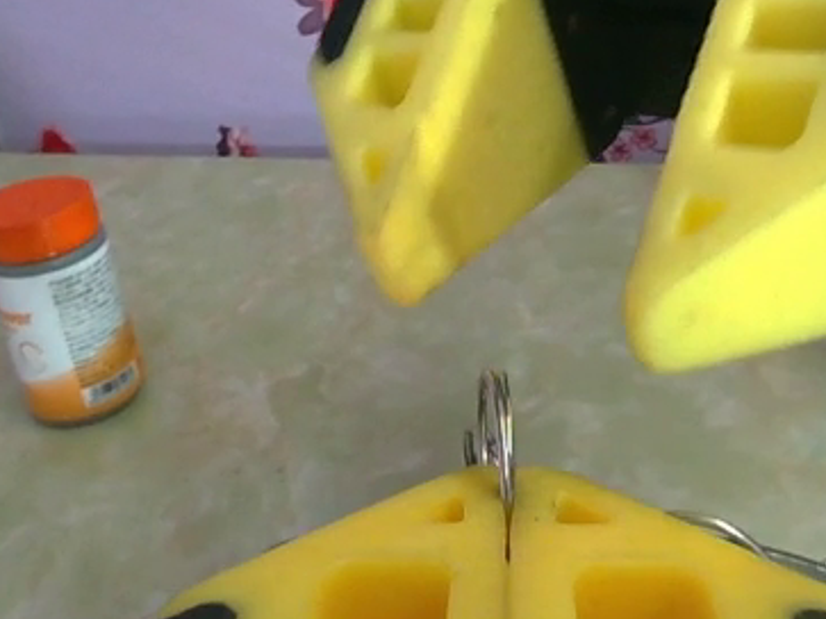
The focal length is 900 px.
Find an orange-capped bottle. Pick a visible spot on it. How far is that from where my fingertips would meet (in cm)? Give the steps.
Where the fingertips would meet: pixel (508, 458), depth: about 9.5 cm
Orange-capped bottle: pixel (55, 301), depth: about 39.1 cm
Forward = object depth - fingertip depth = 39.1 - 9.5 = 29.6 cm
Right of the fingertips: about -19.6 cm
Down from the fingertips: about 2.4 cm
Straight-line distance = sqrt(forward^2 + right^2 + down^2) = sqrt(29.6^2 + (-19.6)^2 + 2.4^2) = 35.6 cm
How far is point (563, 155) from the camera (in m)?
0.164
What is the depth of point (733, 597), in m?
0.066
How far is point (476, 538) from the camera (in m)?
0.074
